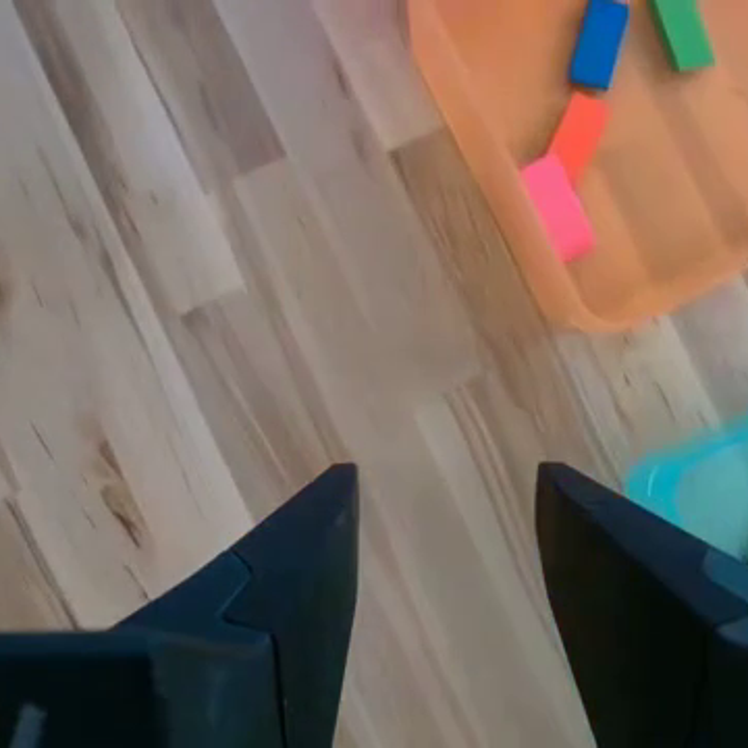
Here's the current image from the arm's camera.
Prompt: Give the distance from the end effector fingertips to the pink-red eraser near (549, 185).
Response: 9.6 in.

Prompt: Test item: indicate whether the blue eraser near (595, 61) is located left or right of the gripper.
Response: Right.

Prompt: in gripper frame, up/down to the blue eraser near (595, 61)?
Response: 3.3 in up.

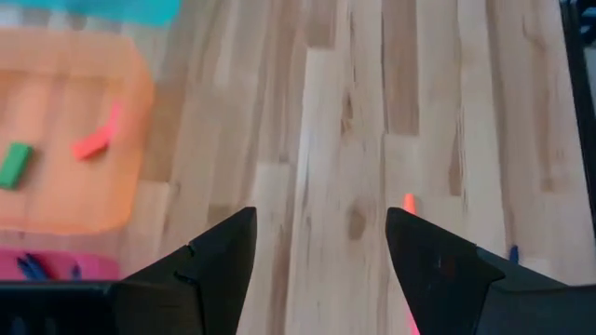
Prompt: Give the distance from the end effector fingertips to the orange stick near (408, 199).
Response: 8.9 in.

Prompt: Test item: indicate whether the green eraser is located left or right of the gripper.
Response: Left.

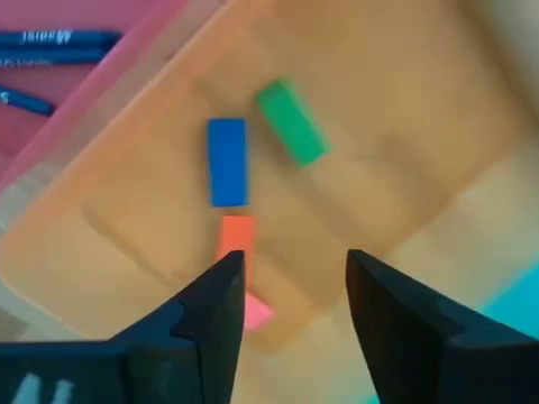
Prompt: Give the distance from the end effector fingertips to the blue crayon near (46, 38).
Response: 6.4 in.

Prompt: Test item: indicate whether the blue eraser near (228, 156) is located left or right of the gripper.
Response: Left.

